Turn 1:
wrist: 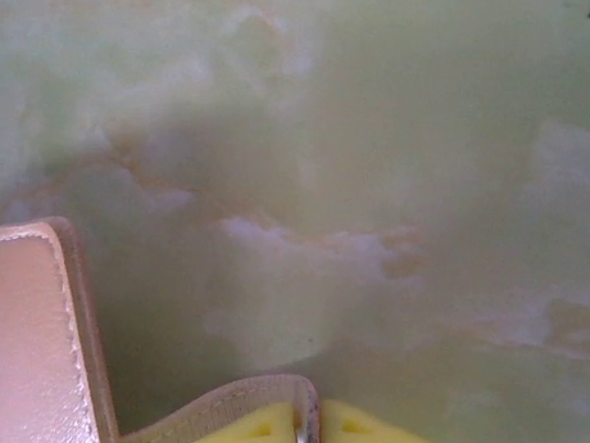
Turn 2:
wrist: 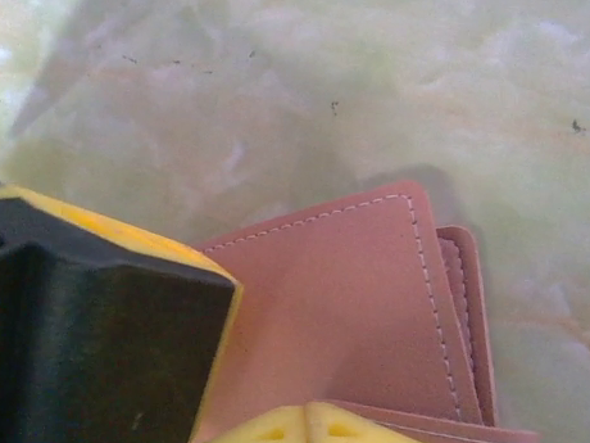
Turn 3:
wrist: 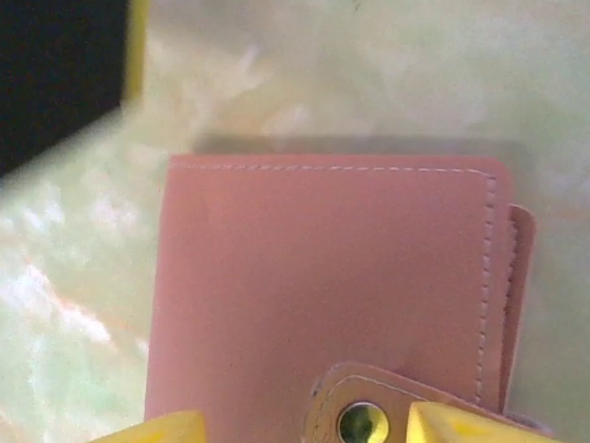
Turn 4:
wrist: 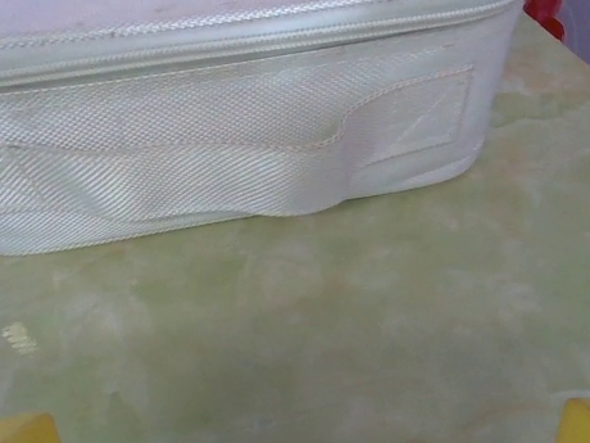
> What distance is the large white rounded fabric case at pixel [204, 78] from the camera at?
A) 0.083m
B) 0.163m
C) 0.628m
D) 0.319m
B
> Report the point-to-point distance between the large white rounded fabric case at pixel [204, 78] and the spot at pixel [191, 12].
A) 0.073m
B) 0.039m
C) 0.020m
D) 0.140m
C
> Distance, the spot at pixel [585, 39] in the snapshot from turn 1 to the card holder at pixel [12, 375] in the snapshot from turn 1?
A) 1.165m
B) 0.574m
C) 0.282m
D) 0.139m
D
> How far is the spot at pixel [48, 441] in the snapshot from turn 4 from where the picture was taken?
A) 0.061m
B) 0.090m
B
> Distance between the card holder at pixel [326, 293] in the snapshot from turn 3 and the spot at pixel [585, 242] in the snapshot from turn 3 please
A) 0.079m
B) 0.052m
B
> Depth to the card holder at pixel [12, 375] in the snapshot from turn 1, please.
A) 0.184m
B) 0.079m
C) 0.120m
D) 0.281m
C
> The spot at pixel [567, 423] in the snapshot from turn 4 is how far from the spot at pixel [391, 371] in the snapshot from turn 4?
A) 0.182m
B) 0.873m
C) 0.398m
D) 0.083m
D
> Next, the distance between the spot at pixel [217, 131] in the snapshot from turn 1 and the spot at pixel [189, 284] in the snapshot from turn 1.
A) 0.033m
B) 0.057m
A
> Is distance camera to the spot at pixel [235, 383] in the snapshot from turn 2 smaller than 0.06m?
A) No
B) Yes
A
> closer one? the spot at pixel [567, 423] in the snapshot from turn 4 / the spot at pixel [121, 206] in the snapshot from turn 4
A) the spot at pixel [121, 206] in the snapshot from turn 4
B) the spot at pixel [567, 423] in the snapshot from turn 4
B
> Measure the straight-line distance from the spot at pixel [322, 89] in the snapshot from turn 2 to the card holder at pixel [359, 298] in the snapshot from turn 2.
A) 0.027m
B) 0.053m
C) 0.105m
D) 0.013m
B
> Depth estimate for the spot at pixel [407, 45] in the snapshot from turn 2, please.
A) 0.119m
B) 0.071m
A
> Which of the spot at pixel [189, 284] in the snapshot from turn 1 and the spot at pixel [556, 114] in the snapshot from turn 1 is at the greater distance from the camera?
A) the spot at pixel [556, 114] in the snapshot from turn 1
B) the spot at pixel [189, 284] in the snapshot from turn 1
B
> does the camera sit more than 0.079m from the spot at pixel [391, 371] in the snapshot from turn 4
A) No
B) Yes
B
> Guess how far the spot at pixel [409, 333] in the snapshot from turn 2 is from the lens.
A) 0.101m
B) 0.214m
A
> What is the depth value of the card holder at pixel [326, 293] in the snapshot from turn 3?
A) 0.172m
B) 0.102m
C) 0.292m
B
